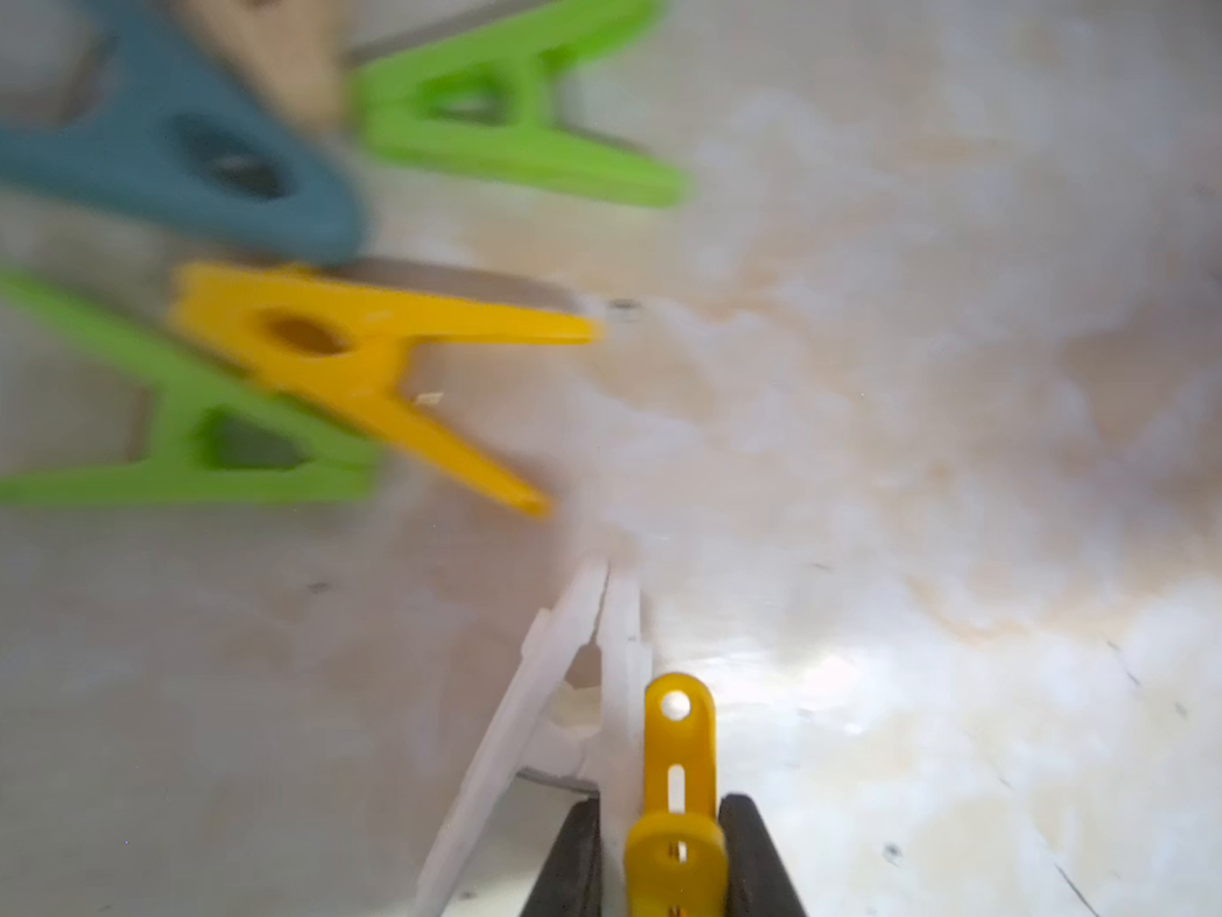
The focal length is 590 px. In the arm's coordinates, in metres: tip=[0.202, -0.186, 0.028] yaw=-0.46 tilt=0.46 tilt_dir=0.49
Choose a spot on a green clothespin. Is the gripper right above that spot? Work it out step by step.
Green clothespin: at (188, 472)
Where the gripper would land: (650, 841)
Gap right in the image ~ -0.063 m
Gap up in the image ~ 0.057 m
Image right, in the arm's axes = (cos(yaw), sin(yaw)) = (cos(-0.46), sin(-0.46)) = (0.896, -0.444)
Image up, in the arm's axes = (-sin(yaw), cos(yaw)) = (0.444, 0.896)
Move = gap right * image right + gap up * image up = -0.063 * (0.896, -0.444) + 0.057 * (0.444, 0.896) = (-0.031, 0.079) m
Target = tip + move = (0.202, -0.186) + (-0.031, 0.079) = (0.171, -0.107) m
Length of the move = sqrt((-0.031)**2 + 0.079**2) = 0.085 m
Lined up (within 0.02 m)? 0.085 >= 0.02, so no
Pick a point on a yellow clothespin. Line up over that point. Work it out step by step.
Yellow clothespin: at (673, 852)
Where the gripper would land: (650, 841)
Gap right in the image ~ -0.003 m
Gap up in the image ~ 0.012 m
Image right, in the arm's axes = (cos(yaw), sin(yaw)) = (cos(-0.46), sin(-0.46)) = (0.896, -0.444)
Image up, in the arm's axes = (-sin(yaw), cos(yaw)) = (0.444, 0.896)
Move = gap right * image right + gap up * image up = -0.003 * (0.896, -0.444) + 0.012 * (0.444, 0.896) = (0.003, 0.012) m
Target = tip + move = (0.202, -0.186) + (0.003, 0.012) = (0.205, -0.174) m
Length of the move = sqrt(0.003**2 + 0.012**2) = 0.012 m
Lined up before the move (within 0.02 m)? 0.012 < 0.02, so yes
